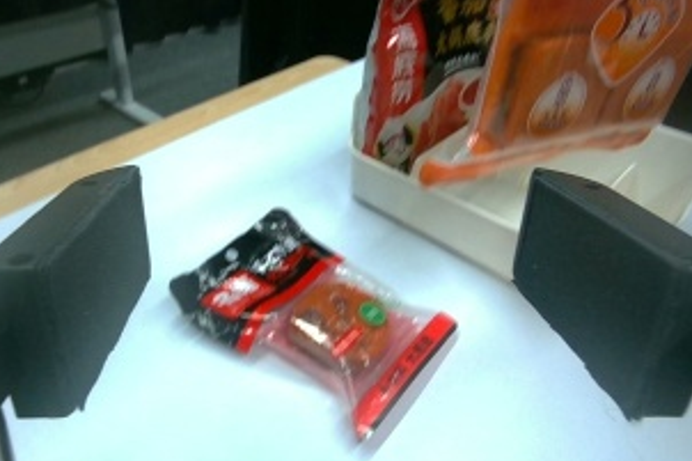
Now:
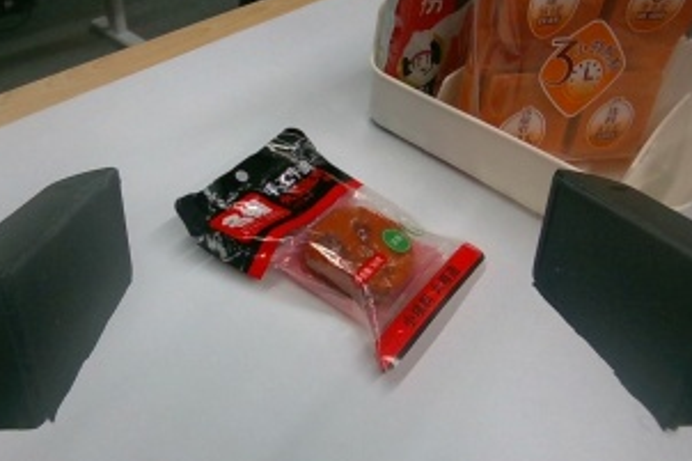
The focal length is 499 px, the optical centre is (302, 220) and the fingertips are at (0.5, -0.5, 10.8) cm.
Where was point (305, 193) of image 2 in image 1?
[290, 270]
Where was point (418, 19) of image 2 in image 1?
[389, 108]
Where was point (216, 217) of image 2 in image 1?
[207, 295]
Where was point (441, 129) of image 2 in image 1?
[416, 204]
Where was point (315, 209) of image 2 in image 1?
[298, 285]
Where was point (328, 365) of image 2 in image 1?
[308, 436]
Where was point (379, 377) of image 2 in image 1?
[356, 446]
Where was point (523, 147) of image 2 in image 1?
[492, 220]
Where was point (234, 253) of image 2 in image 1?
[223, 329]
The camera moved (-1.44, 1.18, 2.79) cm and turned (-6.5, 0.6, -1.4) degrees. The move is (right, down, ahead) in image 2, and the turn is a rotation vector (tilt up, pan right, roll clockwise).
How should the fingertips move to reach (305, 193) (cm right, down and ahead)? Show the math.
Same point in image 1: (290, 270)
Lens distortion: small
With the camera's turn undone = (290, 270) rotated by (6.5, -0.6, 1.4) degrees = (284, 213)
Parallax in x = 284 - 305 = -21 px
Pixels from centre = 284 - 302 = -18 px
Depth = (focal length · move right - pixels from centre · move ahead) / parallax = (499 · (-1.44) - (-18) · 2.79) / (-21) = (-718.56 - (-50.22)) / (-21) = -668.34 / (-21) = 31.8 cm
Right of the camera = (x - centre x) · depth / focal length = (305 - 302) · 31.8 / 499 = 0.2 cm
Down from the camera = (y - centre y) · depth / focal length = (193 - 220) · 31.8 / 499 = -1.7 cm
From the fingertips = (right, down, depth) - fingertips = (0.2, -1.7, 31.8) - (0.5, -0.5, 10.8) = (-0.3, -1.2, 21.0) cm
Between the fingers? no
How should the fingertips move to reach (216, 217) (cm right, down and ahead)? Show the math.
Same point in image 1: (207, 295)
Lens distortion: small
With the camera's turn undone = (207, 295) rotated by (6.5, -0.6, 1.4) degrees = (201, 236)
Parallax in y = 236 - 217 = 19 px
Pixels from centre = 236 - 220 = 16 px
Depth = (focal length · move down - pixels from centre · move ahead) / parallax = (499 · 1.18 - 16 · 2.79) / 19 = (588.82 - 44.64) / 19 = 544.18 / 19 = 28.6 cm
Right of the camera = (x - centre x) · depth / focal length = (216 - 302) · 28.6 / 499 = -4.9 cm
Down from the camera = (y - centre y) · depth / focal length = (217 - 220) · 28.6 / 499 = -0.2 cm
From the fingertips = (right, down, depth) - fingertips = (-4.9, -0.2, 28.6) - (0.5, -0.5, 10.8) = (-5.4, 0.3, 17.8) cm
Between the fingers? no
